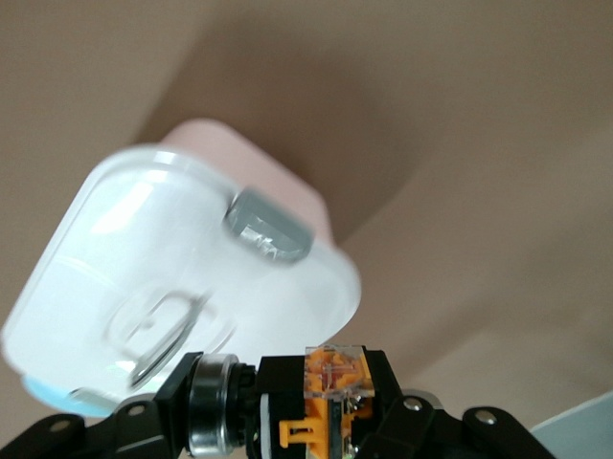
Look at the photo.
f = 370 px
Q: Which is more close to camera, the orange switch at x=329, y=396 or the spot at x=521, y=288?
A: The orange switch at x=329, y=396.
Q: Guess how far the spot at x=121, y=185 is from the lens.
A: 24.9 cm.
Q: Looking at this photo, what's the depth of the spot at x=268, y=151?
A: 39.5 cm.
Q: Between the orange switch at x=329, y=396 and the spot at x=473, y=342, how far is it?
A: 55.0 cm.
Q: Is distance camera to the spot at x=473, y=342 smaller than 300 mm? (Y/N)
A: N.
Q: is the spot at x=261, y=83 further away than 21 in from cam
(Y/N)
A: N.
